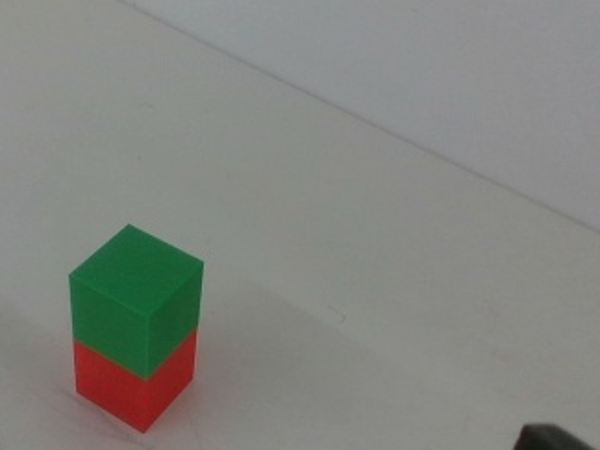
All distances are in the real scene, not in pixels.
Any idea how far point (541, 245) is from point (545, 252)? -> About 7 mm.
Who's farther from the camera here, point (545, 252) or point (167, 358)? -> Point (545, 252).
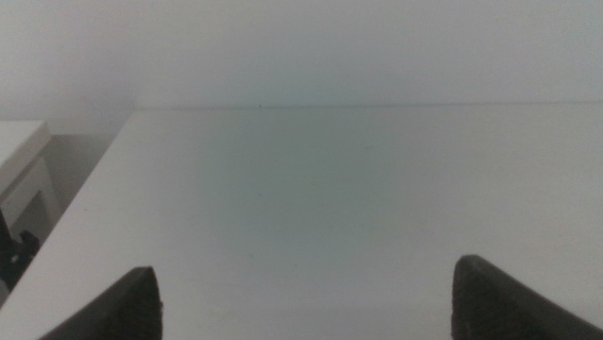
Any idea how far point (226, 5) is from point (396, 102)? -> About 248 mm.
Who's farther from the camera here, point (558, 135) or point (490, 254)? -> Point (558, 135).
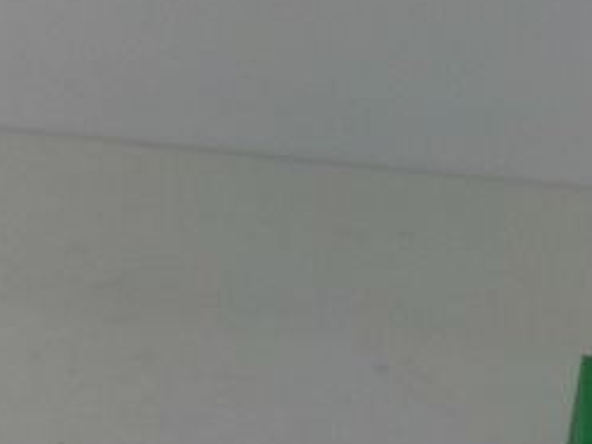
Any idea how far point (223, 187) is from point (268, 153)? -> About 66 mm.
